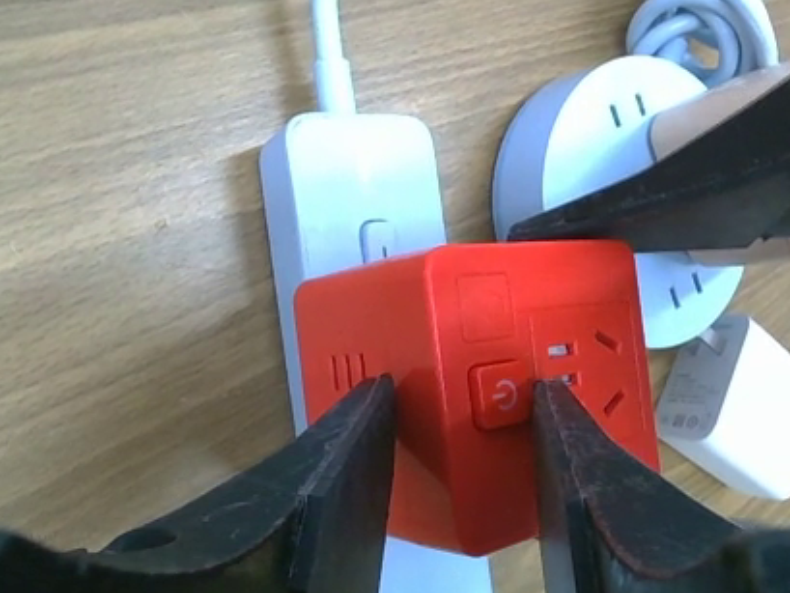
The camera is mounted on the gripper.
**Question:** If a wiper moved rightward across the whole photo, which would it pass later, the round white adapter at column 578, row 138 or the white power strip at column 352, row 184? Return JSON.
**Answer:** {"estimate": "the round white adapter"}

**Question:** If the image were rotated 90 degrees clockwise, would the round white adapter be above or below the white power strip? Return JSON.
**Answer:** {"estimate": "below"}

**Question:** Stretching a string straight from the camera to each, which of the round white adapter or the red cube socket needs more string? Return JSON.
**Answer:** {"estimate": "the round white adapter"}

